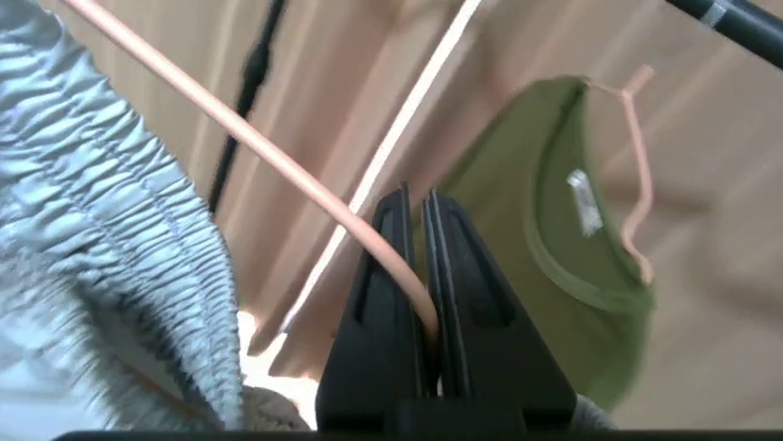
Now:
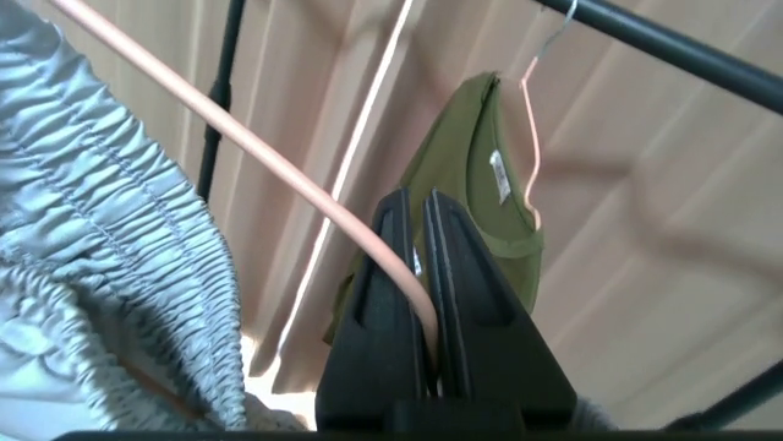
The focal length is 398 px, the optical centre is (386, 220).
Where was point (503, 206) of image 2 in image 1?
[589, 241]
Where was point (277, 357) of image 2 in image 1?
[278, 338]
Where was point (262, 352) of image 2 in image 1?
[263, 333]
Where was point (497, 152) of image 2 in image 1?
[581, 172]
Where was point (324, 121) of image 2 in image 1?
[365, 105]
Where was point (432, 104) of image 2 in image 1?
[488, 102]
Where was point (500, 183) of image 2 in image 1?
[586, 211]
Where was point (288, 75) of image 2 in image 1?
[331, 48]
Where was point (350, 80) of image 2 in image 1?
[401, 63]
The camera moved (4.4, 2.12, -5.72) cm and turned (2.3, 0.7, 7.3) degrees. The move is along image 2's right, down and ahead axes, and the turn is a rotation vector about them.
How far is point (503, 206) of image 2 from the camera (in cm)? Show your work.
In image 1: (589, 241)
Lens distortion: small
With the camera's turn undone = (589, 241) rotated by (-2.3, -0.7, -7.3) degrees = (585, 231)
Parallax in x = 585 - 503 = 82 px
Pixels from centre = 585 - 386 = 199 px
Depth = (focal length × move right - pixels from centre × move ahead) / parallax = (398 × 4.4 - 199 × (-5.72)) / 82 = (1751.2 - (-1138.28)) / 82 = 2889.48 / 82 = 35.2 cm
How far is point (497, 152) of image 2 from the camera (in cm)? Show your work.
In image 1: (581, 172)
Lens distortion: small
With the camera's turn undone = (581, 172) rotated by (-2.3, -0.7, -7.3) degrees = (567, 165)
Parallax in x = 567 - 497 = 70 px
Pixels from centre = 567 - 386 = 181 px
Depth = (focal length × move right - pixels from centre × move ahead) / parallax = (398 × 4.4 - 181 × (-5.72)) / 70 = (1751.2 - (-1035.32)) / 70 = 2786.52 / 70 = 39.8 cm
